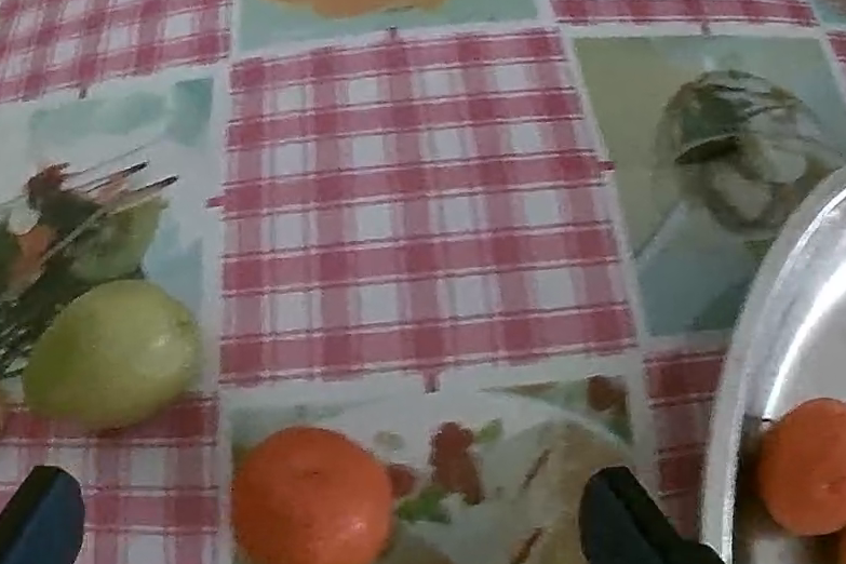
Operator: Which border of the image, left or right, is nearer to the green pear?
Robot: Left
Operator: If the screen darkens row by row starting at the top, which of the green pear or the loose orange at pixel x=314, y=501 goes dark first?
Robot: The green pear
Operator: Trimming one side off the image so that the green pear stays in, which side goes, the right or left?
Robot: Right
